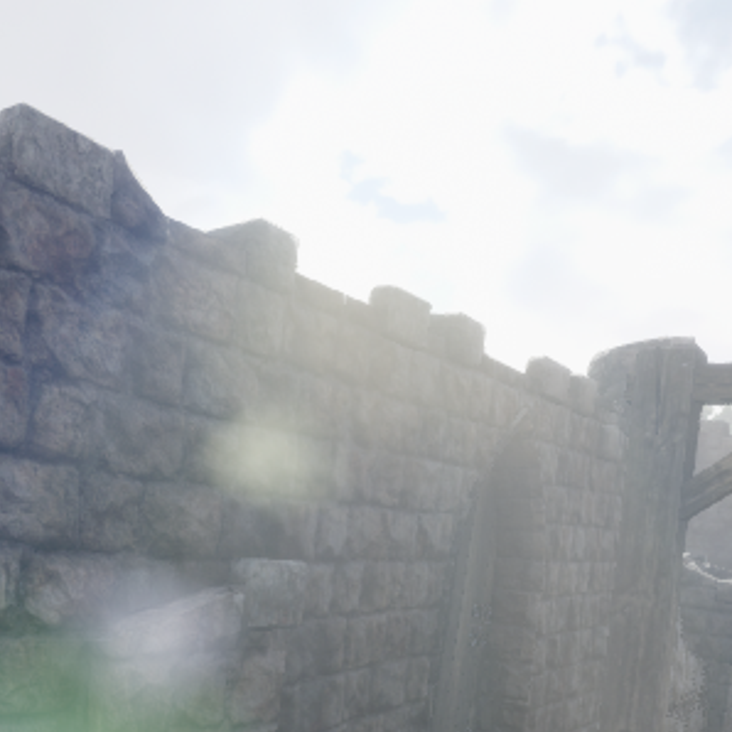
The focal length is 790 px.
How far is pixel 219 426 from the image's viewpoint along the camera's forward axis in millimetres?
4527

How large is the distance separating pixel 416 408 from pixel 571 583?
13.9ft

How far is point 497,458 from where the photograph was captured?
25.3 feet

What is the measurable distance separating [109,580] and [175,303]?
155 cm

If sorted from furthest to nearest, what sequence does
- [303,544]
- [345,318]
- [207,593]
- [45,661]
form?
[345,318], [303,544], [207,593], [45,661]

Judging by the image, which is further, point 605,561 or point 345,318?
point 605,561

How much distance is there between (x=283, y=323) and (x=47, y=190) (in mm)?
1713

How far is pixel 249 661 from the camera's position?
14.0 ft

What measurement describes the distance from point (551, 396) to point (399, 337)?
9.85 ft

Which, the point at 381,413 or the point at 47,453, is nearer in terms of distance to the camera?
the point at 47,453

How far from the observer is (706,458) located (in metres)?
25.5

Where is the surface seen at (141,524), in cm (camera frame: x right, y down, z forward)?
(-120, 84, 401)

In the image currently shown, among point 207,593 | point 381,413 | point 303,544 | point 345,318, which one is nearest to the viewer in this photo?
point 207,593

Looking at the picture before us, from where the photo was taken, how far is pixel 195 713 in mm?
3905

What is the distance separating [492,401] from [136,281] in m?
4.17

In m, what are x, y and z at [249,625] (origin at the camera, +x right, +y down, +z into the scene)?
(-0.65, 1.45, 4.22)

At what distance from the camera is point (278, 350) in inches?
196

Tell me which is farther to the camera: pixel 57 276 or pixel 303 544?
pixel 303 544

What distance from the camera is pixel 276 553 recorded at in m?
4.87

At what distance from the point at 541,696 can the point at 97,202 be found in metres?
7.41

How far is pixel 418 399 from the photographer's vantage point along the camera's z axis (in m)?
6.44

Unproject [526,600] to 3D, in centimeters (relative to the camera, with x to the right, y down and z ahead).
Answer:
(168, 251, 845)

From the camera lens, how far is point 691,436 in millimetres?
4660
